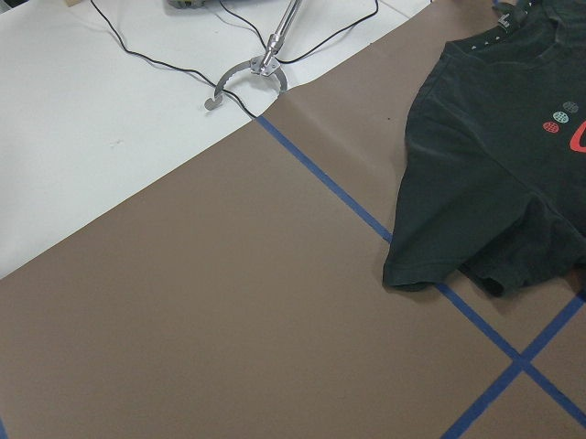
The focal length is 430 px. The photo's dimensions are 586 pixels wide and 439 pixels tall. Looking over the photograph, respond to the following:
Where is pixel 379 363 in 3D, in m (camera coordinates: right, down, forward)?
(0.079, 0.131, 0.393)

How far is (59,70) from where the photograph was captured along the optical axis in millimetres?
780

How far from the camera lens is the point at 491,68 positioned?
0.560 m

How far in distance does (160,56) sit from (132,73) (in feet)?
0.206

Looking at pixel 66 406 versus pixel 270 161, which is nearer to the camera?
pixel 66 406

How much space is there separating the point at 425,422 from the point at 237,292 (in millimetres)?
211

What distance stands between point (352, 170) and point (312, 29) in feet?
1.383

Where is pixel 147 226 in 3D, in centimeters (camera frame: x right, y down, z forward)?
(-16.5, 0.5, 48.2)

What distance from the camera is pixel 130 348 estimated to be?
0.415 metres

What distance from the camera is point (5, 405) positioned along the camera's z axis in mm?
396

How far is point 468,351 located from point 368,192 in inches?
7.70

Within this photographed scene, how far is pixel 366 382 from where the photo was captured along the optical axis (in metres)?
0.385

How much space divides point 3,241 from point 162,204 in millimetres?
287

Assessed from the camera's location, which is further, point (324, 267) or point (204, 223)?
point (204, 223)

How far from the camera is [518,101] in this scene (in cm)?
53.5

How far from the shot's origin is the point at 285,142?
52.8 cm

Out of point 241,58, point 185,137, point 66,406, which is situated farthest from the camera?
point 241,58

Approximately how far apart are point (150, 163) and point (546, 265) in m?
0.544

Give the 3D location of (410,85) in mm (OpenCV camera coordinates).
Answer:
(156, -182, 567)

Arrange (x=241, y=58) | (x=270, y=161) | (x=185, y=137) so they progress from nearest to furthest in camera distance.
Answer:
1. (x=270, y=161)
2. (x=185, y=137)
3. (x=241, y=58)

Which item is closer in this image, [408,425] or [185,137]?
[408,425]

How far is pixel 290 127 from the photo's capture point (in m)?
0.539

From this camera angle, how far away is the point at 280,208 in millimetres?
482
